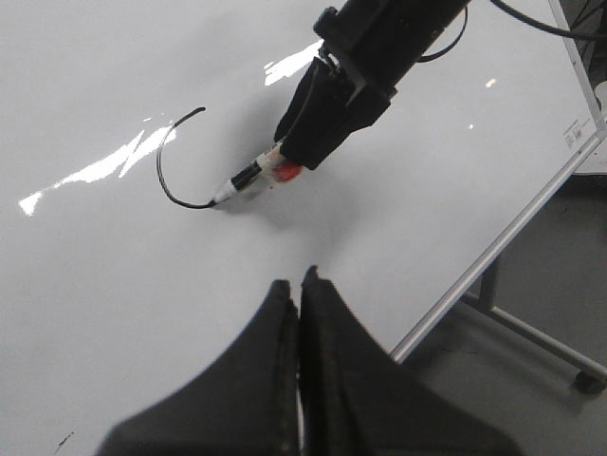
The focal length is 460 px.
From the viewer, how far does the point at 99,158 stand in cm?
34.6

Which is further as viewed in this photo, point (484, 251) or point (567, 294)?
point (567, 294)

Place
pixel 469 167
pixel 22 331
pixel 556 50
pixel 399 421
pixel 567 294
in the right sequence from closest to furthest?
pixel 399 421 → pixel 22 331 → pixel 469 167 → pixel 556 50 → pixel 567 294

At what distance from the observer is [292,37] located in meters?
0.43

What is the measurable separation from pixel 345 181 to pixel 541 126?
32.9 cm

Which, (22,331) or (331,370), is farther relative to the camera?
(22,331)

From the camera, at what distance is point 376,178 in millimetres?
479

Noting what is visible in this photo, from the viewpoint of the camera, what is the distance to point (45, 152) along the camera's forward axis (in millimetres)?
328

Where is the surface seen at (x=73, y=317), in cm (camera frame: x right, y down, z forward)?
(-16.3, 7.8, 33.2)

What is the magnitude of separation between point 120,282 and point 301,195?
17.4 cm

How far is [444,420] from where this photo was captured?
0.06 meters

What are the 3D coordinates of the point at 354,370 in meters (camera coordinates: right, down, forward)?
(0.008, 0.027, 0.079)

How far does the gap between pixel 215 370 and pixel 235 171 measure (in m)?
0.34

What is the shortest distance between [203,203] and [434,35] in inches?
8.58

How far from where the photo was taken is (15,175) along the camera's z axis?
0.32 metres

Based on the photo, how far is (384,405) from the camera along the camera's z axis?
6.7 centimetres

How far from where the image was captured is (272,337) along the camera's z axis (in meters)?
0.09

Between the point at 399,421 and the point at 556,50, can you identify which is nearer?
the point at 399,421

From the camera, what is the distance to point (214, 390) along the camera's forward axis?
69mm

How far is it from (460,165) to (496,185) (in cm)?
6.9

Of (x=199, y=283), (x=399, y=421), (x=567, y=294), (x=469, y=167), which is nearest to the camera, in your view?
(x=399, y=421)

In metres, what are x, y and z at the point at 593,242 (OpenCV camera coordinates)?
(0.932, 0.116, 1.514)

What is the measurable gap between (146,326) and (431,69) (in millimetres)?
389
